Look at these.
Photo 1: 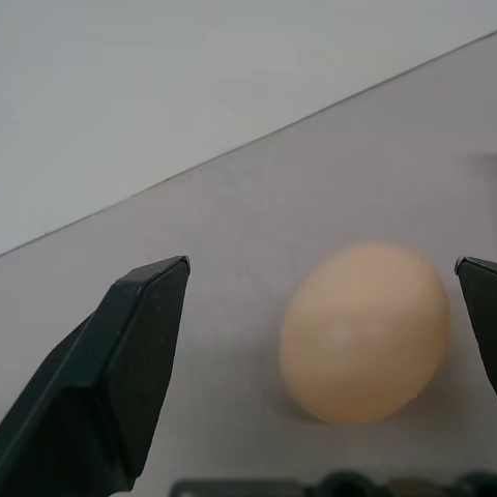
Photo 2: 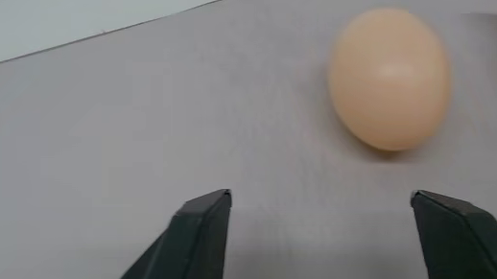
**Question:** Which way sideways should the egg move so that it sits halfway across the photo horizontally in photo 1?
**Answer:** left

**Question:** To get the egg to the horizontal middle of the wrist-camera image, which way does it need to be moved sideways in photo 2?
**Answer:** left

